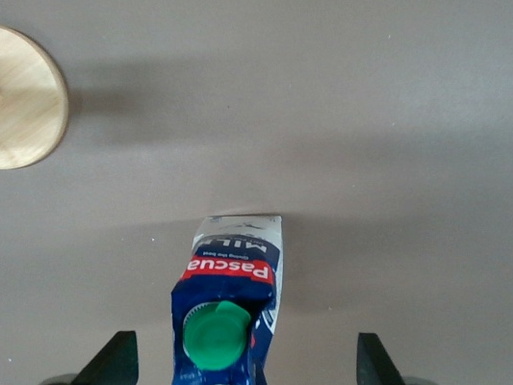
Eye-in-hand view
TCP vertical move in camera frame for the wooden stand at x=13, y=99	Up.
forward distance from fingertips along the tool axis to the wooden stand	180 mm.
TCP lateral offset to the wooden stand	220 mm left.
